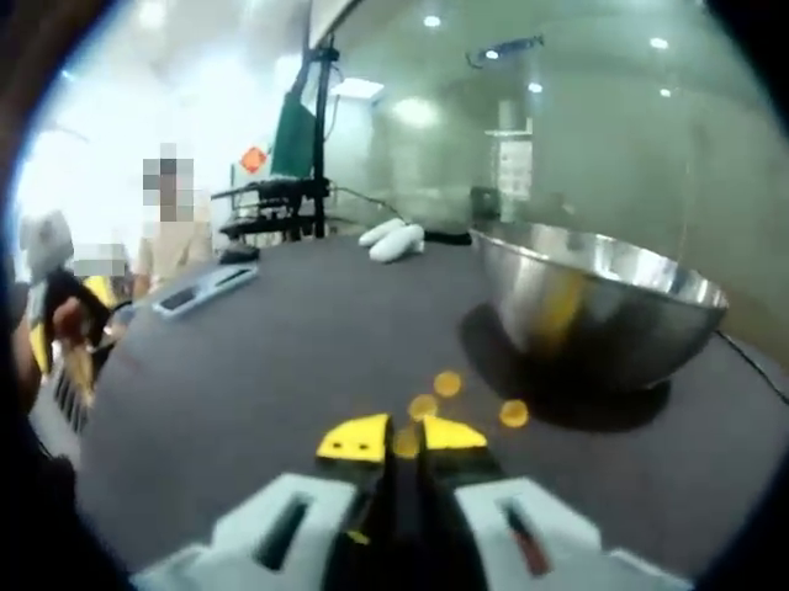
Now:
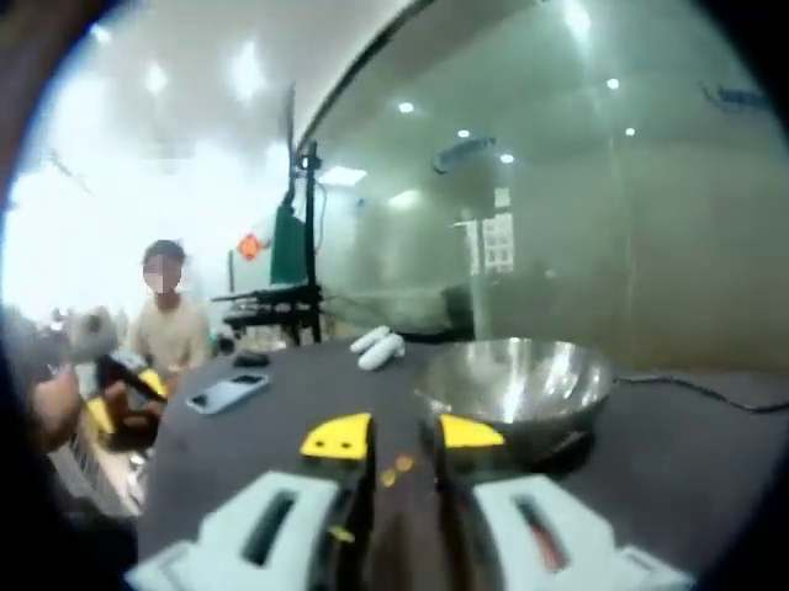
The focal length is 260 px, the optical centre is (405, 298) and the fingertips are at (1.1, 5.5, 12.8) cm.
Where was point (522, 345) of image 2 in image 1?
[594, 239]
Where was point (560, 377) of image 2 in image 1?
[645, 282]
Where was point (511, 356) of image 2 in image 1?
[586, 245]
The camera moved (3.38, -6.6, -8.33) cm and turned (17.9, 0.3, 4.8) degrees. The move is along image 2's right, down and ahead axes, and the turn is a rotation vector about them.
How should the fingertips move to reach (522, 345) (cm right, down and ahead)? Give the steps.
In image 1: (594, 239)
Lens distortion: too large to triangulate
Depth ≈ 30.2 cm
Right of the camera ≈ 14.8 cm
Down from the camera ≈ 5.9 cm
Offset = (right, down, depth) - fingertips = (14.8, 5.9, 30.2) - (1.1, 5.5, 12.8) = (13.7, 0.4, 17.4) cm
If I closed now, would that point be between the fingertips? no
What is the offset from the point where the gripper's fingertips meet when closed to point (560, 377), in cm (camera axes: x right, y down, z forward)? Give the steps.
In image 1: (645, 282)
Lens distortion: too large to triangulate
Depth ≈ 23.9 cm
Right of the camera ≈ 17.0 cm
Down from the camera ≈ 8.6 cm
Offset = (right, down, depth) - fingertips = (17.0, 8.6, 23.9) - (1.1, 5.5, 12.8) = (15.9, 3.1, 11.1) cm
If I closed now, would that point be between the fingertips? no
